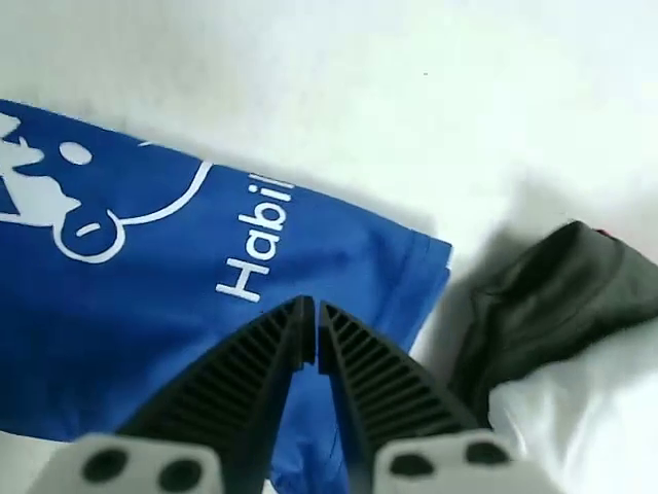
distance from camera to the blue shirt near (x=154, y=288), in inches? 8 inches
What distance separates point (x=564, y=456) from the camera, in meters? 0.16 meters
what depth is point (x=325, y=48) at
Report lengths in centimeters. 19 centimeters
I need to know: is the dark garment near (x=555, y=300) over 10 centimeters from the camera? yes
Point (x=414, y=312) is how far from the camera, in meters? 0.21 meters
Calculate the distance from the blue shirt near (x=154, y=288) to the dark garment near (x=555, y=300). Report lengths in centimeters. 17 centimeters
